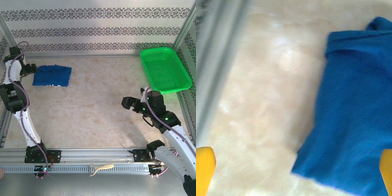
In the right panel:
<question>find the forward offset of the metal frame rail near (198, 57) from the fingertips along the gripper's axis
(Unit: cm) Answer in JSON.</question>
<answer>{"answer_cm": 11.3}</answer>
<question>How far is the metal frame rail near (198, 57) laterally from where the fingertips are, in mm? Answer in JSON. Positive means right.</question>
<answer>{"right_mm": -111}</answer>
